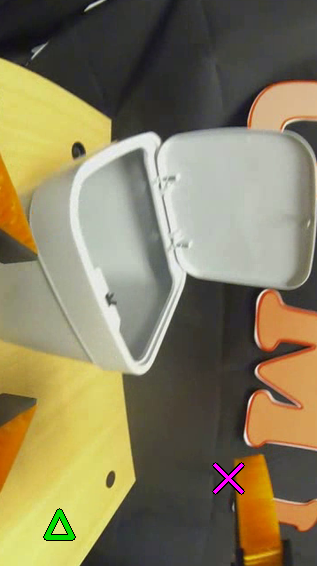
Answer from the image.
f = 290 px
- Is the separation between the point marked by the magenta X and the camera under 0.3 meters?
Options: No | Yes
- No
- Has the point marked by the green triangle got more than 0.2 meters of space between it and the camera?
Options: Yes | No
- Yes
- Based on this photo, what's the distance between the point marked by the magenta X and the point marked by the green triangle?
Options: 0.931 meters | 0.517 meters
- 0.517 meters
